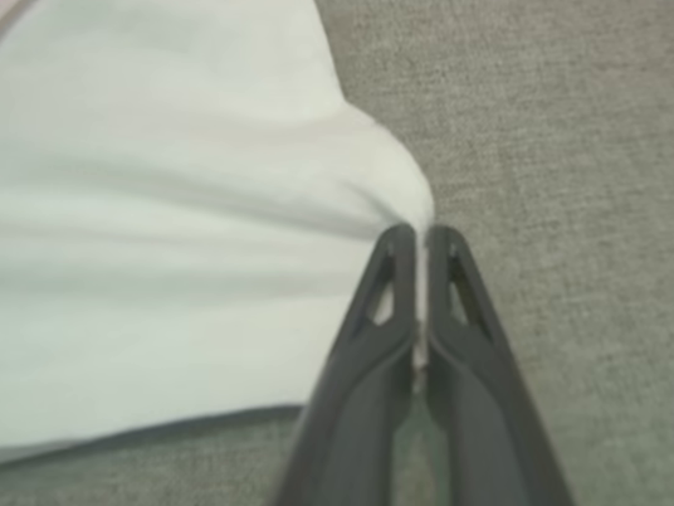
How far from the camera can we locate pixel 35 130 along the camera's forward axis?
129 mm

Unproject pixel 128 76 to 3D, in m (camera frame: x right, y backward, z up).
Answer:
(-0.043, -0.134, 0.037)

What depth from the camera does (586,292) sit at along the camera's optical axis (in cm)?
10.5

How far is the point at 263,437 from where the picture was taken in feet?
0.334

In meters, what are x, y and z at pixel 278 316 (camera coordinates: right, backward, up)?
(-0.010, -0.108, -0.011)

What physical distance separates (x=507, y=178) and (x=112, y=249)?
0.074 meters

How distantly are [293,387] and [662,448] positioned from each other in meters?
0.060

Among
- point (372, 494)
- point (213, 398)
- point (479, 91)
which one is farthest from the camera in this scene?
point (479, 91)

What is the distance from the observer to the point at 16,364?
0.367 ft

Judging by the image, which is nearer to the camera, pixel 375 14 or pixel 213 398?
pixel 213 398

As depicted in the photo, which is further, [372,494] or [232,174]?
[232,174]

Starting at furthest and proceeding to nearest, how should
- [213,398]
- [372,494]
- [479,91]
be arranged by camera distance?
[479,91], [213,398], [372,494]

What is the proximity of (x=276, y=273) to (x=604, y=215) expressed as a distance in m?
0.062

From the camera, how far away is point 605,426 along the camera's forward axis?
96 millimetres

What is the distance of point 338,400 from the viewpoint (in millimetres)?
72

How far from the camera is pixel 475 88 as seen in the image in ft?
0.421

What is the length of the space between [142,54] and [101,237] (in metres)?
0.044

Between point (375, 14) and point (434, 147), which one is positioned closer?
point (434, 147)

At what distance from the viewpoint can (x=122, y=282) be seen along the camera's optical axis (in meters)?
0.114

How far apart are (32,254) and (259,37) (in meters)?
0.062

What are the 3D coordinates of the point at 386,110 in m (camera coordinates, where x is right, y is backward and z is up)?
(0.010, -0.128, 0.030)

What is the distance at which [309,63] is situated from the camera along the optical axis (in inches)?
5.10

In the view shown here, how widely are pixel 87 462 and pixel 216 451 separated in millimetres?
21
